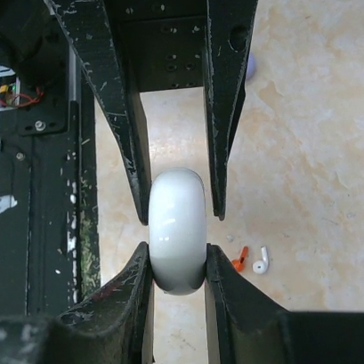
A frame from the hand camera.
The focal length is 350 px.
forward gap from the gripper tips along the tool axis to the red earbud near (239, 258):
5.2 inches
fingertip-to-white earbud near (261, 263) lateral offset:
3.2 inches to the right
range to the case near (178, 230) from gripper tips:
1.0 inches
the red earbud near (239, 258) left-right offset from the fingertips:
2.2 inches to the right
